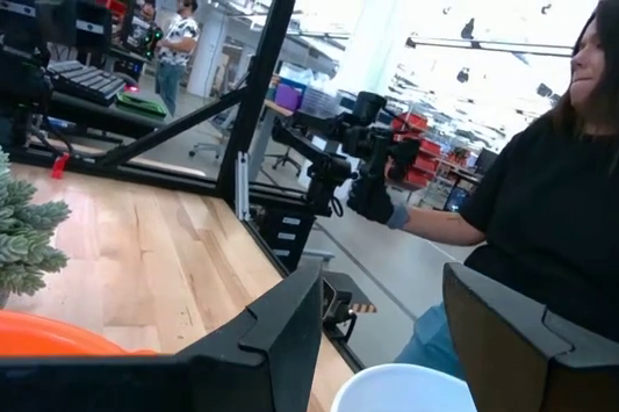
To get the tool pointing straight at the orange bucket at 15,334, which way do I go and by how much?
Pointing the fingers straight at the orange bucket at 15,334 calls for a shift of 5.4 inches left and 1.4 inches down.
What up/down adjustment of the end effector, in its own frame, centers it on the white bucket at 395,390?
The gripper's vertical error to the white bucket at 395,390, expressed in its own frame, is 5.4 inches down.
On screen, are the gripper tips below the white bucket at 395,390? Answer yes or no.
No.
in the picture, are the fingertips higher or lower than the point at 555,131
The fingertips are lower in the picture.
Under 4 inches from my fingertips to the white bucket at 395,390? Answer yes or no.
no
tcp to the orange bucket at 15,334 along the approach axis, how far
The approach depth from the fingertips to the orange bucket at 15,334 is about 0.8 inches.
